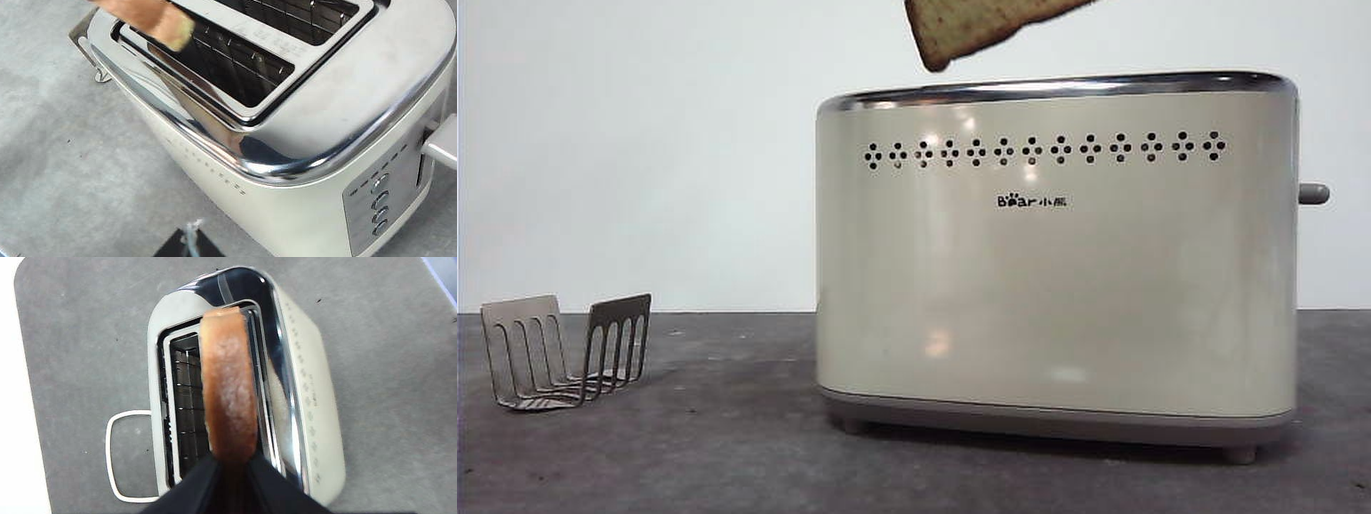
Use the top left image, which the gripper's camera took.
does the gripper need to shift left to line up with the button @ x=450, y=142 no
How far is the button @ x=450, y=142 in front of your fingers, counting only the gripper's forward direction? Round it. 4 in in the pointing direction.
